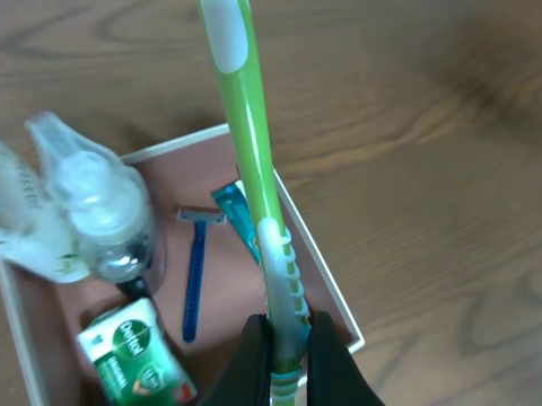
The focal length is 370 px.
1. Could you work out the distance between pixel (321,292) and pixel (486,47)? Use millimetres.
455 millimeters.
2. Estimate the true distance between pixel (122,74) and pixel (149,247). Use millimetres.
245 millimeters.
3. Find the depth of pixel (122,74). Use millimetres.
400 millimeters.
4. Find the real distance, not the image one, between pixel (168,74) and pixel (114,201). Use millimetres.
261 millimeters.
5. Estimate the camera's range to pixel (364,135). Use millimetres.
421 millimeters.
6. Pixel (486,47) is how far from the camera? Use millimetres.
510 millimeters.
7. How much more remote from the camera is pixel (168,74) than pixel (321,292)? Use millimetres.
130 millimeters.
8. What's the distance to pixel (114,201) from the camera position? Use millimetres.
193 millimeters.
